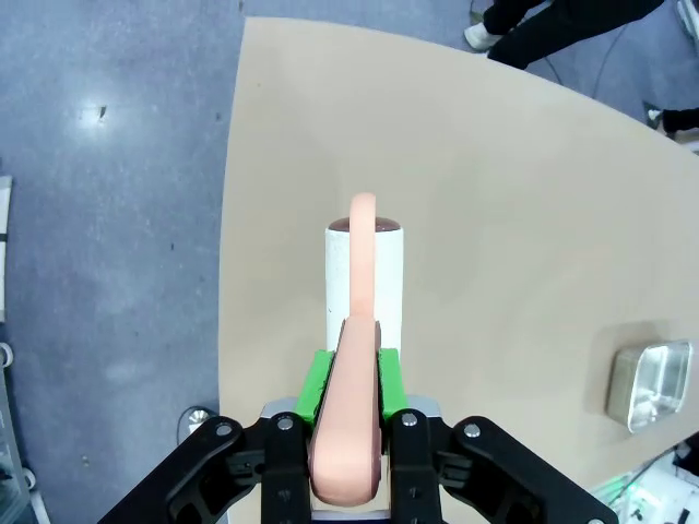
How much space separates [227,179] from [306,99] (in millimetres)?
110

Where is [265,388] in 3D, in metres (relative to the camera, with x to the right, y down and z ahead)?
(-0.078, 0.114, 0.359)

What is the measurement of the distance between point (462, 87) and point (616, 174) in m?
0.277

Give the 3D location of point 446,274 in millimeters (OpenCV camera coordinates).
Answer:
(101, 7, 404)

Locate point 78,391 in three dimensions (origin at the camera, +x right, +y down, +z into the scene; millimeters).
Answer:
(-854, 391, 1006)

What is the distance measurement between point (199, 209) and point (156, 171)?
0.586 ft

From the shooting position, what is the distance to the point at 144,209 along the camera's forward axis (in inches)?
41.77

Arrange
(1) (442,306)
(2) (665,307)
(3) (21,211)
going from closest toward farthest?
(1) (442,306) < (2) (665,307) < (3) (21,211)

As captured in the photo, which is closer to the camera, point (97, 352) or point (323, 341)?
point (323, 341)

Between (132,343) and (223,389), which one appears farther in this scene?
(132,343)

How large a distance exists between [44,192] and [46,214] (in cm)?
7.1

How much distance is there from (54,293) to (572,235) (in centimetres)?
131.5

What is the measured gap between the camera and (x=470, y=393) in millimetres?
415

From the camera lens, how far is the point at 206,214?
111.0 centimetres

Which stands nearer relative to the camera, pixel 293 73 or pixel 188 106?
pixel 293 73

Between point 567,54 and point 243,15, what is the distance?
144.7 centimetres

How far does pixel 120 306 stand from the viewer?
1047 millimetres

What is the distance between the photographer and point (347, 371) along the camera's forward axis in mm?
131

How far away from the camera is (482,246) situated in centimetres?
41.5

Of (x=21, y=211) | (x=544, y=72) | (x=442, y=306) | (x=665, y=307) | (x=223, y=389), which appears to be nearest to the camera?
(x=223, y=389)

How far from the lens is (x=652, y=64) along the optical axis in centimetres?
169.9

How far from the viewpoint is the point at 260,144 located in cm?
35.5

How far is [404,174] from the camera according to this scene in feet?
1.283
